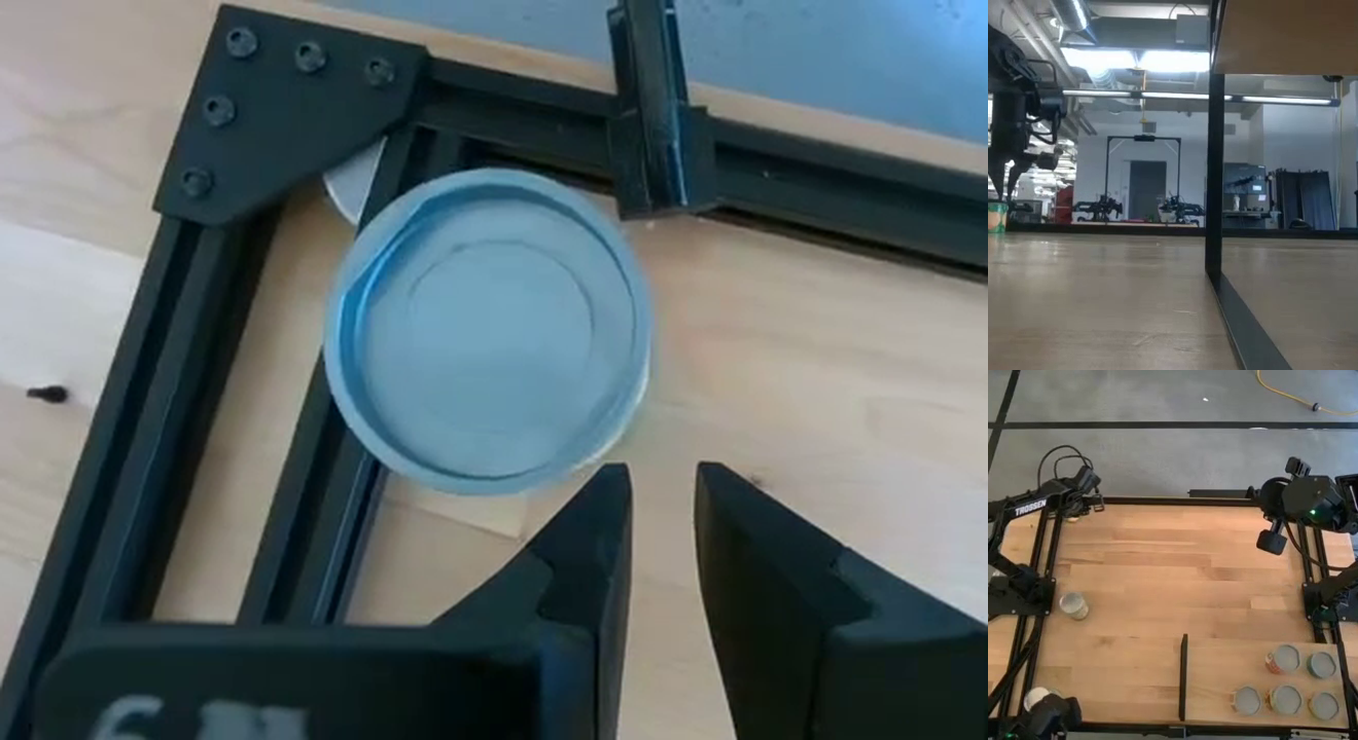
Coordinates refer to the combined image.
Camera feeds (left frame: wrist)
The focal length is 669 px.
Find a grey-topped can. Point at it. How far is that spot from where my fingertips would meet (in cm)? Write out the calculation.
Where the fingertips would meet: at (656, 493), depth ~ 11.0 cm
Grey-topped can: at (490, 327), depth ~ 13.2 cm
Ahead = object depth - fingertip depth = 13.2 - 11.0 = 2.2 cm
Right of the fingertips ~ -3.1 cm
Down from the fingertips ~ -2.9 cm
Distance = sqrt(ahead**2 + right**2 + down**2) = sqrt(2.2**2 + (-3.1)**2 + (-2.9)**2) = 4.8 cm
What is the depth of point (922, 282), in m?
0.176
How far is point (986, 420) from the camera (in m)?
0.171
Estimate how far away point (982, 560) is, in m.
0.168
